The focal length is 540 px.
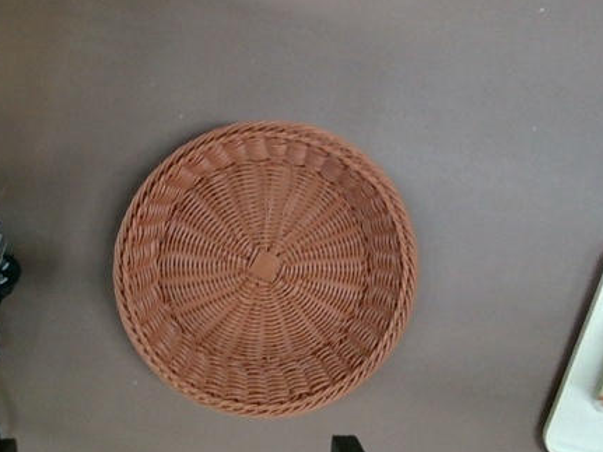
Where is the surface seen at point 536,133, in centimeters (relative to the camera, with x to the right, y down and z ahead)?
(24.8, -9.8, 59.9)

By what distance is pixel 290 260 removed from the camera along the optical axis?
0.57 m

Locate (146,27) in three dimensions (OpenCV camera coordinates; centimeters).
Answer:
(-15.5, -19.8, 52.9)

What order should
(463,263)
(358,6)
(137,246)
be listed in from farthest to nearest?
(463,263) → (358,6) → (137,246)

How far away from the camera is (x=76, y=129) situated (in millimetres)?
533

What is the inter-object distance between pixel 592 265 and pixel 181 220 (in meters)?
0.45

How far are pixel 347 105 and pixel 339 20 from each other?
0.09 m

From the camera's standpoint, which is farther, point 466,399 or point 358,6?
point 466,399

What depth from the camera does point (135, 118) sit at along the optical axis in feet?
1.77

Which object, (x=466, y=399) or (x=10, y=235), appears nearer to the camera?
(x=10, y=235)

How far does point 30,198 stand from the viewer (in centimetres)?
53.6

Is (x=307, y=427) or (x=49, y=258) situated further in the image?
(x=307, y=427)

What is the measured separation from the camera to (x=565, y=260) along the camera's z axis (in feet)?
2.05

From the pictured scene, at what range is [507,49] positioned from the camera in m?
0.58

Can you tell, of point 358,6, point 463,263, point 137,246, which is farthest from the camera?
point 463,263

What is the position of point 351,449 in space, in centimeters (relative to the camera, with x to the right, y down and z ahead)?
(1.2, 5.5, 13.4)

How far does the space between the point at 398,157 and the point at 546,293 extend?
22.9cm

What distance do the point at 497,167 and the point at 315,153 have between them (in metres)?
0.21

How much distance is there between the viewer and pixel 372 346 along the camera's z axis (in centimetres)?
55.7

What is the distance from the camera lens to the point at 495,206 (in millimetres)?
604

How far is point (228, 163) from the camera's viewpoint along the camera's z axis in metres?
0.54

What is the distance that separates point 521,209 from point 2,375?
590 millimetres

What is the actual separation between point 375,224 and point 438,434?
266mm
